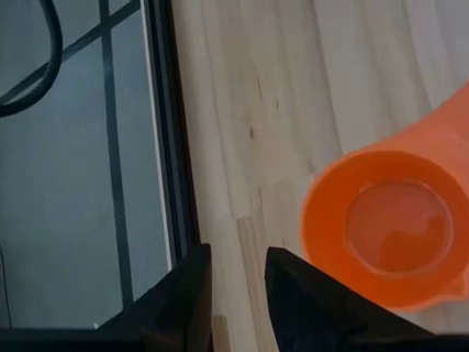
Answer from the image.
**Question:** How far must the jaws travel forward to reach the level of the orange cup?
(a) 412 mm (b) 791 mm (c) 214 mm (d) 112 mm
**Answer:** d

**Question:** Lateral offset, tool tip to the orange cup?
(a) right: 106 mm (b) left: 106 mm
**Answer:** a

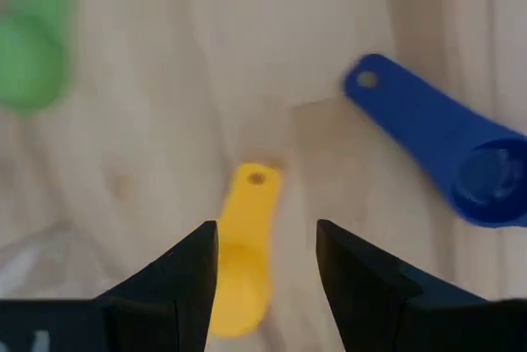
**Question:** How far must the jaws travel forward to reach the level of the blue handle?
(a) 78 mm (b) 139 mm
**Answer:** a

**Question:** Lateral offset, tool tip to the blue handle?
(a) left: 134 mm (b) right: 134 mm
**Answer:** b

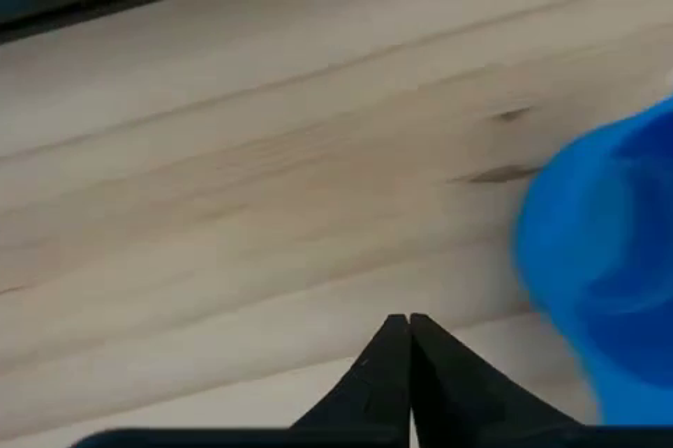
**Question:** How far must the jaws travel forward to reach the level of the blue cup?
(a) 60 mm (b) 130 mm
**Answer:** a

**Question:** Lateral offset, tool tip to the blue cup?
(a) right: 100 mm (b) left: 100 mm
**Answer:** a

